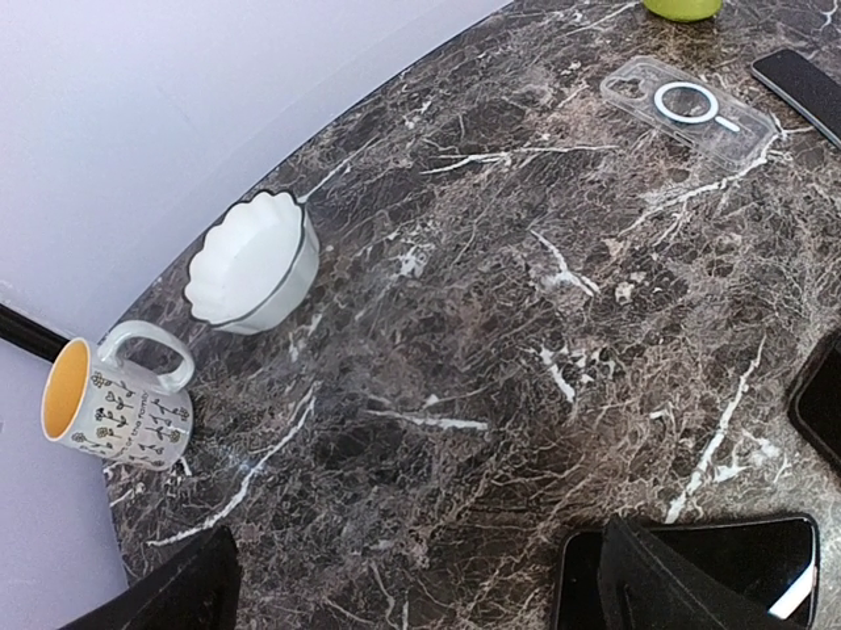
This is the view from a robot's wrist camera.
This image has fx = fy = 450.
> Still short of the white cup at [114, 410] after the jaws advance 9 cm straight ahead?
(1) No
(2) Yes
(2)
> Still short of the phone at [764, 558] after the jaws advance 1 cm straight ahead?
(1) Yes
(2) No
(1)
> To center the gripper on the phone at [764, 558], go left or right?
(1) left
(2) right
(2)
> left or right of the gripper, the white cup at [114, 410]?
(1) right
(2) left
(2)
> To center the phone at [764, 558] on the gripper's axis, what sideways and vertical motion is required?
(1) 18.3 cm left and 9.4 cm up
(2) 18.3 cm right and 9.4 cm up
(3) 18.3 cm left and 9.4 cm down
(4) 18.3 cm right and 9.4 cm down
(4)
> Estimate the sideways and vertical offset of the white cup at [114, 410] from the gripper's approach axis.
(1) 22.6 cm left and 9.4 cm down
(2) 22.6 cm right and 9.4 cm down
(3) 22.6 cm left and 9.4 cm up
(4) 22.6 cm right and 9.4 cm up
(1)
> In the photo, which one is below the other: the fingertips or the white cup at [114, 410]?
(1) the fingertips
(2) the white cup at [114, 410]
(1)
